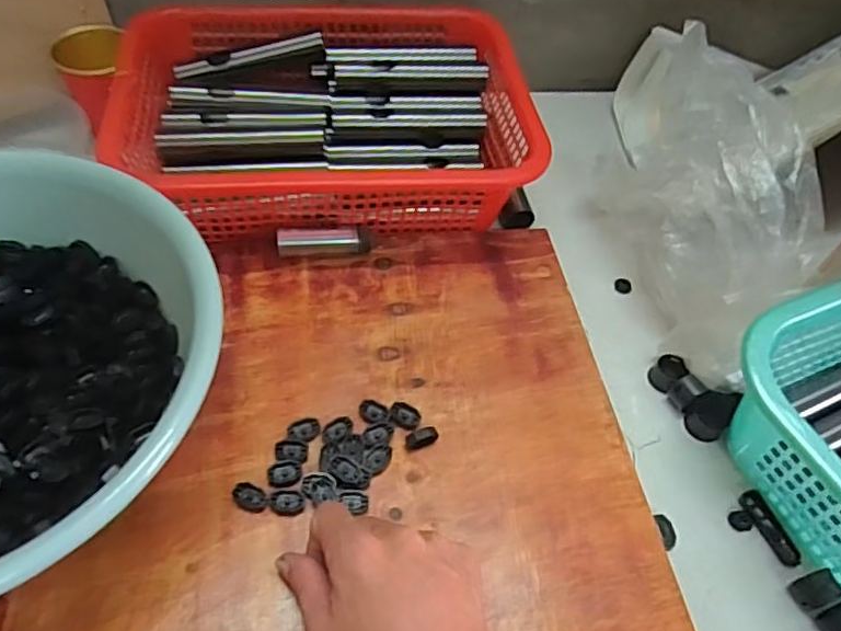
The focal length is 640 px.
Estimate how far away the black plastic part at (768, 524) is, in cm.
42.0
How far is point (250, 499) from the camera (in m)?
0.397
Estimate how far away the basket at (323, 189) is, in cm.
55.6
